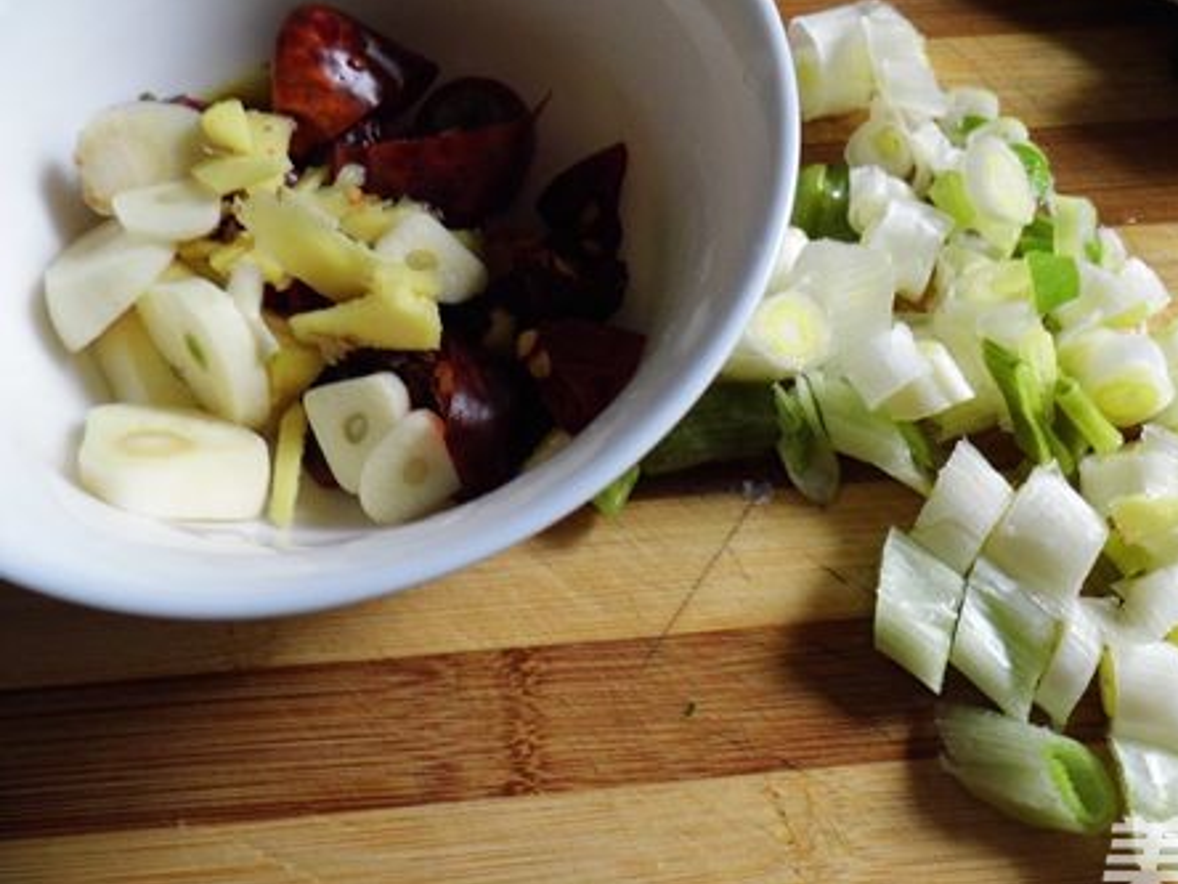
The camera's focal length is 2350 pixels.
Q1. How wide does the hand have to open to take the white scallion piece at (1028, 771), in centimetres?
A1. about 1.3 cm

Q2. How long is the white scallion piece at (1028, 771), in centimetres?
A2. about 2.7 cm

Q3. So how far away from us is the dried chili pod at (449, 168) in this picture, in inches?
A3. about 13.5 in

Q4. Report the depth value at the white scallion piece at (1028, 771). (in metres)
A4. about 0.321 m

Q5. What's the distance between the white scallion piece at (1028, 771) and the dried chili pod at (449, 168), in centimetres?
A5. about 11.9 cm

